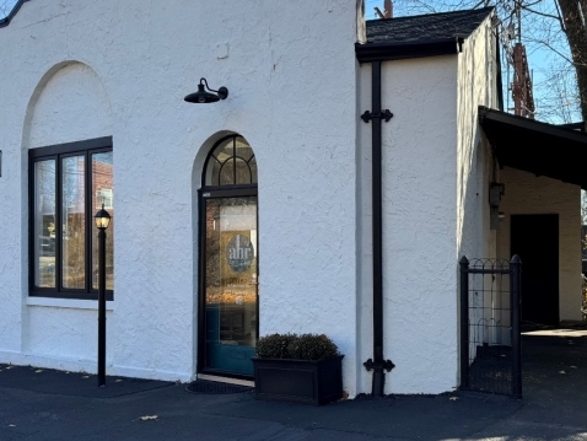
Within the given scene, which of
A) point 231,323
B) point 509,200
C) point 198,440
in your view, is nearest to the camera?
point 198,440

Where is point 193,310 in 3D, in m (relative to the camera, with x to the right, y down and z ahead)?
(-1.20, 1.08, 8.49)

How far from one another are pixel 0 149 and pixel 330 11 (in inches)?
235

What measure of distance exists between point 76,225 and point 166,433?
4.74 meters

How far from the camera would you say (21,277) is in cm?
1053

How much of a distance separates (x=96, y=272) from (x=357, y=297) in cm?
434

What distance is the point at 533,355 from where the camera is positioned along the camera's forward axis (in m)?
9.76

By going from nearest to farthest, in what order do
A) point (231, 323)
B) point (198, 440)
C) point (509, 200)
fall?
point (198, 440) < point (231, 323) < point (509, 200)

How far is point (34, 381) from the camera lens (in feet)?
30.5

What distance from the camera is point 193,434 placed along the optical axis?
6.24m

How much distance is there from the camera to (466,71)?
7.86 m

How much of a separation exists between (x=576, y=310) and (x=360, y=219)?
899cm

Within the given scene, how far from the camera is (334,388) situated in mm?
7099

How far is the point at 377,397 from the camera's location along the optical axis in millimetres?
7130

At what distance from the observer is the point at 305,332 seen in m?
7.53

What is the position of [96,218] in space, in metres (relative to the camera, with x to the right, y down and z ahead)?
(-2.36, -0.02, 8.60)

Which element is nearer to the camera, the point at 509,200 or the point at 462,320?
the point at 462,320

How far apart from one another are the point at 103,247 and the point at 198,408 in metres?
2.52

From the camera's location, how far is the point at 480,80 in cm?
942

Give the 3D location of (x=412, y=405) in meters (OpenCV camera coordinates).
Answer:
(1.15, 1.80, 6.72)

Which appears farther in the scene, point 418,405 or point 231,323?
point 231,323

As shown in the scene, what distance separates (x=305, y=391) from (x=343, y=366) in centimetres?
52

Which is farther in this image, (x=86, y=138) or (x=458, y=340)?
(x=86, y=138)
